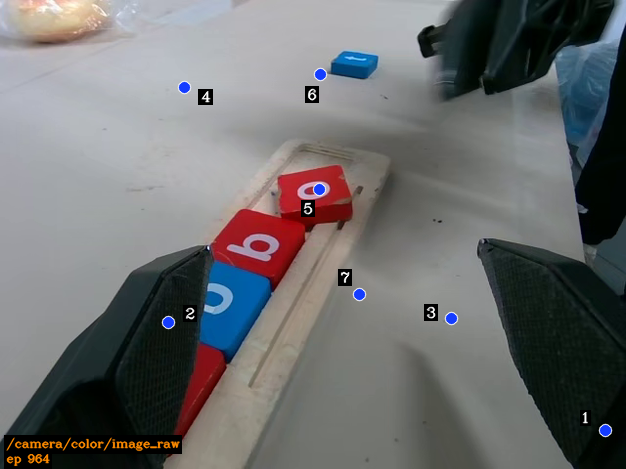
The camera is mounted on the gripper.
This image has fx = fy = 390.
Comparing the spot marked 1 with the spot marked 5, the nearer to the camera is the spot marked 1.
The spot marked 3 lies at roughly 5.5 inches from the camera.
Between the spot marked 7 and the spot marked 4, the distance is 8.9 inches.
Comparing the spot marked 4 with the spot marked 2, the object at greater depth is the spot marked 4.
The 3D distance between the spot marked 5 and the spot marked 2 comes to 4.3 inches.
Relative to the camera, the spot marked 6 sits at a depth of 12.1 inches.
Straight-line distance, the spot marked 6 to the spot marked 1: 11.7 inches.
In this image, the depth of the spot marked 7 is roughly 5.8 inches.
